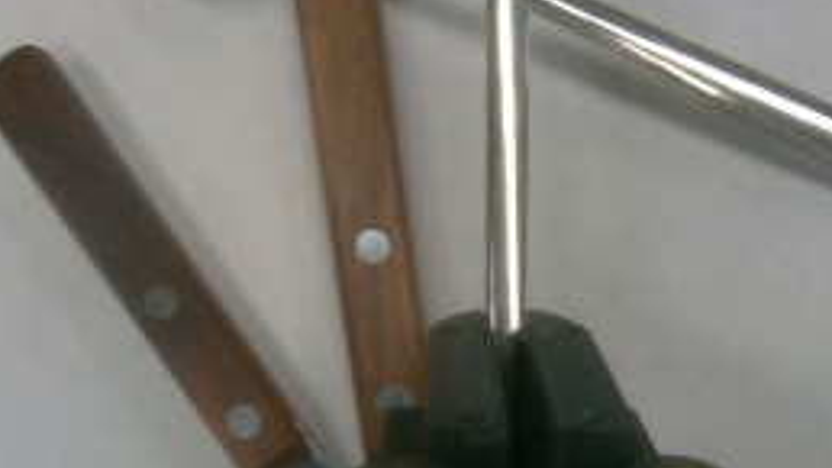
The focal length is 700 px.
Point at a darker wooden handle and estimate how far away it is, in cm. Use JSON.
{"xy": [40, 114], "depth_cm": 13.4}
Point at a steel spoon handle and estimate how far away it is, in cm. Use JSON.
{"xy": [791, 114], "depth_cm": 13.1}
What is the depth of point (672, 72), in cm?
13.4
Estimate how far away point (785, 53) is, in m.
0.134
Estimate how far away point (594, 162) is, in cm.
13.4
